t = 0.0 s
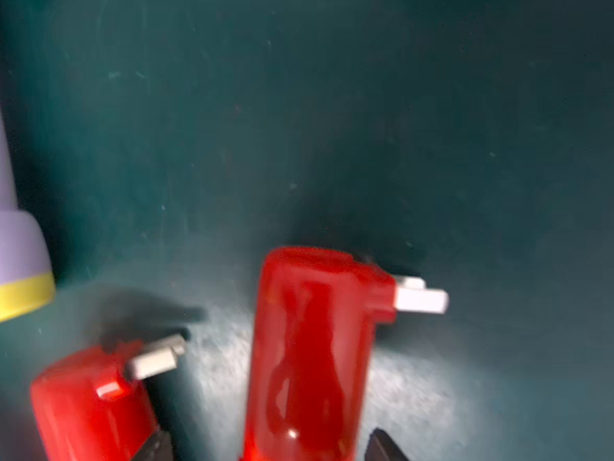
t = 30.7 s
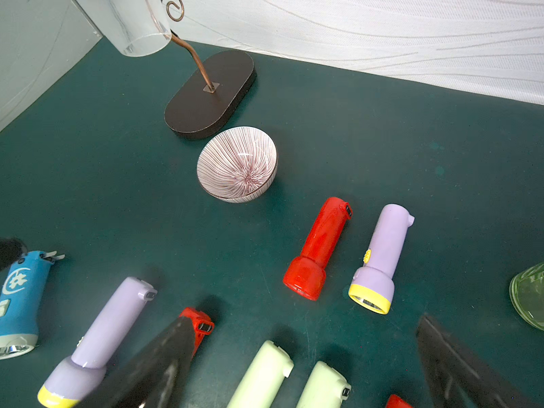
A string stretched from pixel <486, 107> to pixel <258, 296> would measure 48 centimetres.
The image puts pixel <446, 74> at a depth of 38 centimetres.
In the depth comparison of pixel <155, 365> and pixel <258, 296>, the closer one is pixel <155, 365>.
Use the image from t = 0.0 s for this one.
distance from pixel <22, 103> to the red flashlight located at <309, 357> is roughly 14 centimetres
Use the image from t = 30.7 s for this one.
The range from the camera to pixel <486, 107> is 35 centimetres.
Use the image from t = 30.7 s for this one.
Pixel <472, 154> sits 32 centimetres from the camera.
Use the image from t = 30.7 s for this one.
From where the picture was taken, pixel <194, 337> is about 9 centimetres away.
